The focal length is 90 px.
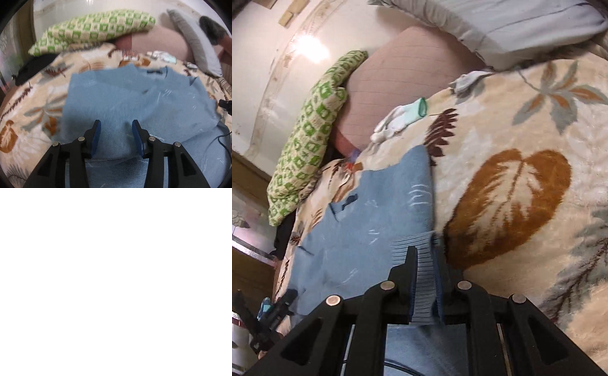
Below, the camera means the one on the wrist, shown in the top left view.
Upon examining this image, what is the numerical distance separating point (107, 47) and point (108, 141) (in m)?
0.434

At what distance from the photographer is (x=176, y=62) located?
1.283 ft

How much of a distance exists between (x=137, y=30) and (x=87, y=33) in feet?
0.826

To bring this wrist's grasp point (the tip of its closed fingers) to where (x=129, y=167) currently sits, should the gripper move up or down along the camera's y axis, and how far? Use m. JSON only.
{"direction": "down", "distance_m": 0.061}

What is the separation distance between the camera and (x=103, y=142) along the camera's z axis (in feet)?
0.381

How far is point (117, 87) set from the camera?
0.195 meters

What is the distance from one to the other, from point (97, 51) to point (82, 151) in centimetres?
42.8

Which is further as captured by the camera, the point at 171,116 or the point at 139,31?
the point at 139,31

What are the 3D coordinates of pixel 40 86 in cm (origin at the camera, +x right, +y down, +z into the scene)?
(-26.3, -4.7, 22.6)

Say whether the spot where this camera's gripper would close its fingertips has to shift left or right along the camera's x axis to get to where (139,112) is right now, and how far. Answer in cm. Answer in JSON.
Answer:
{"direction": "right", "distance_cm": 4.2}

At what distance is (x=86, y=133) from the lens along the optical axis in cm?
8.7

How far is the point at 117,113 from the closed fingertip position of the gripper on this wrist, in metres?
0.022

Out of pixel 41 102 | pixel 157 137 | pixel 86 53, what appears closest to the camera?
pixel 157 137

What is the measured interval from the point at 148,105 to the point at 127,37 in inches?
16.45

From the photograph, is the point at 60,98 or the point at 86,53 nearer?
the point at 60,98

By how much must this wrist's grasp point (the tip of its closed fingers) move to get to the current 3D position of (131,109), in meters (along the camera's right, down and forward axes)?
(0.027, -0.016, 0.025)

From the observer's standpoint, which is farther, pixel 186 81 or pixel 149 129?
pixel 186 81

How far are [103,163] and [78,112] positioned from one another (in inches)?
3.49

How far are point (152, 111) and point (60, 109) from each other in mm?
193

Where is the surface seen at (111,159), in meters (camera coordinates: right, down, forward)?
(-0.006, 0.082, 0.101)

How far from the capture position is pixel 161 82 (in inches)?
9.61

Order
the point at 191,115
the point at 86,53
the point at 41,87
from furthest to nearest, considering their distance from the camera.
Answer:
the point at 86,53
the point at 41,87
the point at 191,115

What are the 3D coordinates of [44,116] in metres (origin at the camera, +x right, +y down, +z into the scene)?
(-0.163, 0.039, 0.153)

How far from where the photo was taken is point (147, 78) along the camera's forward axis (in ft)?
0.841

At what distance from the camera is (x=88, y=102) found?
0.518ft

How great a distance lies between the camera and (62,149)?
6.2cm

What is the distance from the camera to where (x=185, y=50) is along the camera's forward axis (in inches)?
15.06
